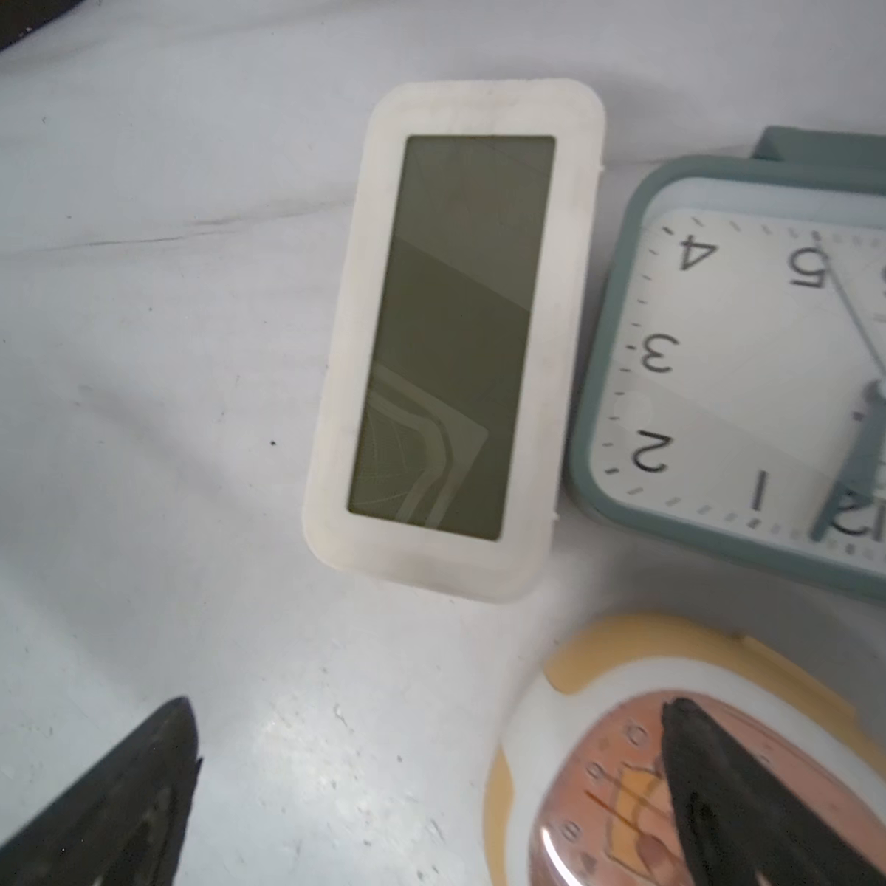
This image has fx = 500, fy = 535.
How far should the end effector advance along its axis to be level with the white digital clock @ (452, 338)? 7.9 centimeters
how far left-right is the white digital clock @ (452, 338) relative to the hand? right by 0.5 centimeters
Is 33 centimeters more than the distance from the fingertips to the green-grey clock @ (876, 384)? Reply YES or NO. YES
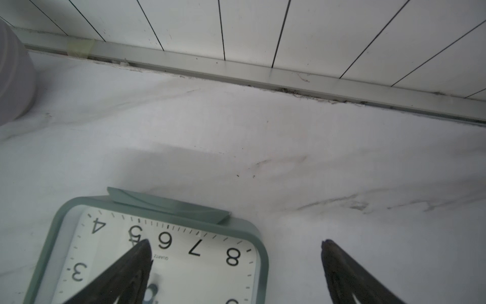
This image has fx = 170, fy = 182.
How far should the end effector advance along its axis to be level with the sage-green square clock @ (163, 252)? 1.4 centimeters
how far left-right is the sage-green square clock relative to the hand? left by 5.3 centimeters
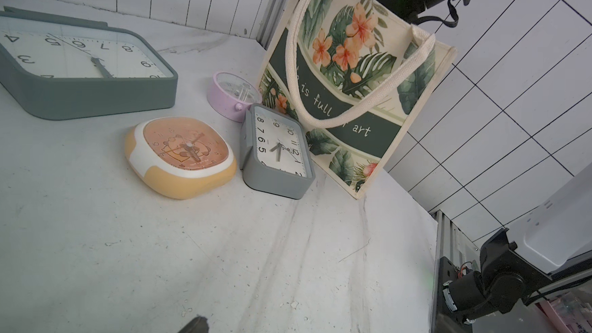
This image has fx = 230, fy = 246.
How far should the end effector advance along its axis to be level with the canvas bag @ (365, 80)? 29.6 centimeters
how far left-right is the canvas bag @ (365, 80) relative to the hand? right by 7.1 centimeters
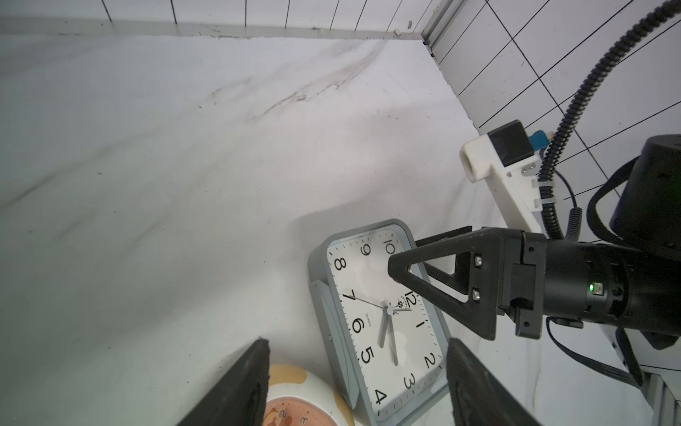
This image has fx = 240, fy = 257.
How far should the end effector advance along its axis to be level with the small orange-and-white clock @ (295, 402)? 2.3 centimeters
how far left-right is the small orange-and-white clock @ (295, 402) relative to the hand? left by 3.7 centimeters
